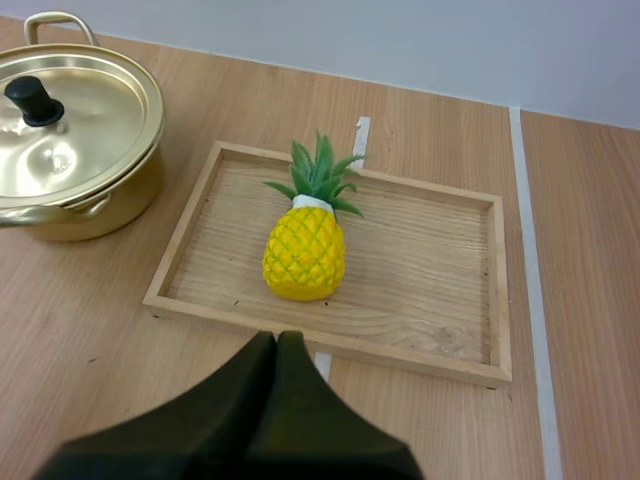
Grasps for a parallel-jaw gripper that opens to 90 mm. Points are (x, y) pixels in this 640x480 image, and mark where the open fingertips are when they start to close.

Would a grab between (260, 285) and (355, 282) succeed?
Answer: No

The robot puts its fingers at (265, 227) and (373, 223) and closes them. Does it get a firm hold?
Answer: Yes

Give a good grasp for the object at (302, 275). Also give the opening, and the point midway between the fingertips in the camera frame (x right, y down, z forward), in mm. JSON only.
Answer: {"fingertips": [[254, 232], [354, 230]], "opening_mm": 75, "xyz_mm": [-13, -9, 293]}

